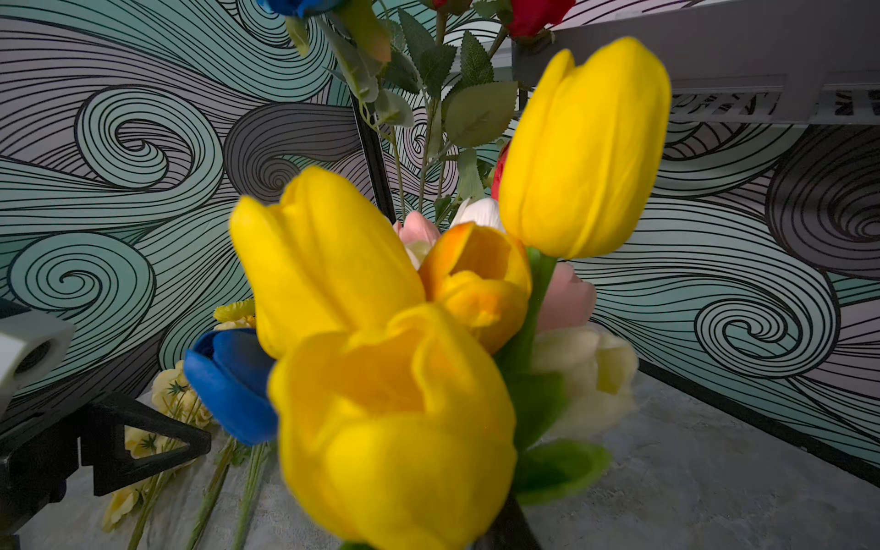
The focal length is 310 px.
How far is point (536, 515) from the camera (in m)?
0.324
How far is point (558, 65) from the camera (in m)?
0.068
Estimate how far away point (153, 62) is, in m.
0.438
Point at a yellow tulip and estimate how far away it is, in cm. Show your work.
Position in the image: (585, 151)
Edge pixels: (519, 123), (657, 169)
Span in pixels = √((657 − 519)² + (169 − 123)²) = 145 px
True span ≈ 2.9 cm
Distance = focal length × true span ÷ span in pixels = 310 × 2.9 ÷ 145 = 6.2 cm
